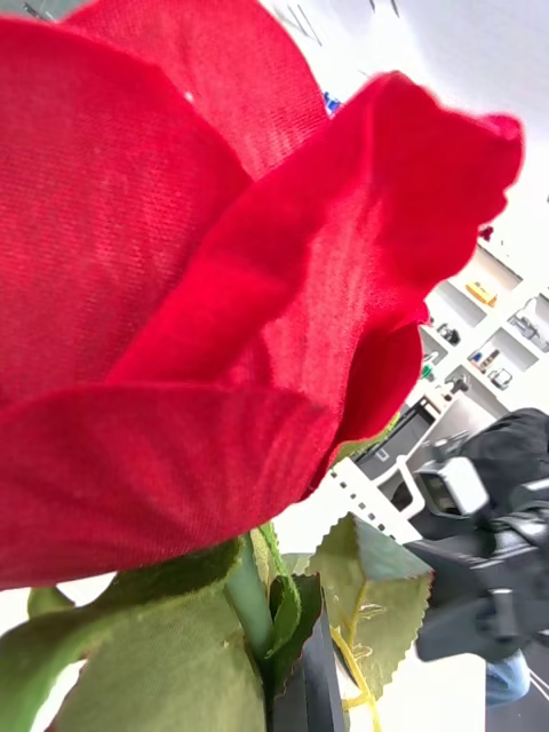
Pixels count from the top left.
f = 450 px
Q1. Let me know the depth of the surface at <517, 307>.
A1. 512 cm.

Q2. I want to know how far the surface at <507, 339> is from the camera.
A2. 523 cm.

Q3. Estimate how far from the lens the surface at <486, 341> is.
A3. 529 cm.

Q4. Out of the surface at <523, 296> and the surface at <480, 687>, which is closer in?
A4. The surface at <480, 687>.

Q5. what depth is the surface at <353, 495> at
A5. 84 cm.

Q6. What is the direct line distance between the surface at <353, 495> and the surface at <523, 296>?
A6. 515 cm.

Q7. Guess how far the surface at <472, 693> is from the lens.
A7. 74 cm.

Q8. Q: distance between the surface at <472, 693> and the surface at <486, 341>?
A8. 513 cm.

